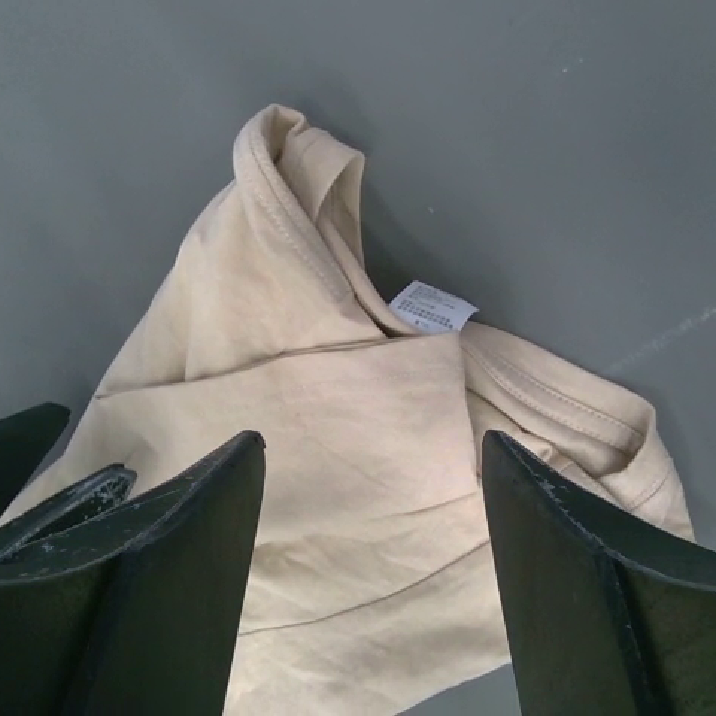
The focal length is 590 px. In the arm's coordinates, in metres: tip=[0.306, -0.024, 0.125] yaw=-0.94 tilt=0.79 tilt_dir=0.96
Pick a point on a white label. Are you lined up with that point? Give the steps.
White label: pixel (431, 309)
Spot straight below the gripper: (438, 388)
Offset right in the image ≈ -0.005 m
Offset up in the image ≈ 0.030 m
Image right, in the arm's axes = (cos(yaw), sin(yaw)) = (cos(-0.94), sin(-0.94)) = (0.590, -0.808)
Image up, in the arm's axes = (-sin(yaw), cos(yaw)) = (0.808, 0.590)
Move = offset right × image right + offset up × image up = -0.005 × (0.590, -0.808) + 0.030 × (0.808, 0.590) = (0.021, 0.022) m
Goal = tip + move = (0.306, -0.024) + (0.021, 0.022) = (0.327, -0.002) m
Distance to move = √(0.021² + 0.022²) = 0.030 m
Lined up (within 0.02 m)? 0.030 ≥ 0.02, so no
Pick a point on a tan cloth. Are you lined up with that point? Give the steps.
Tan cloth: pixel (269, 334)
Spot straight below the gripper: (438, 388)
Offset right in the image ≈ -0.076 m
Offset up in the image ≈ 0.017 m
Image right, in the arm's axes = (cos(yaw), sin(yaw)) = (cos(-0.94), sin(-0.94)) = (0.590, -0.808)
Image up, in the arm's axes = (-sin(yaw), cos(yaw)) = (0.808, 0.590)
Move = offset right × image right + offset up × image up = -0.076 × (0.590, -0.808) + 0.017 × (0.808, 0.590) = (-0.031, 0.071) m
Goal = tip + move = (0.306, -0.024) + (-0.031, 0.071) = (0.275, 0.047) m
Distance to move = √((-0.031)² + 0.071²) = 0.077 m
Lined up (within 0.02 m)? 0.077 ≥ 0.02, so no
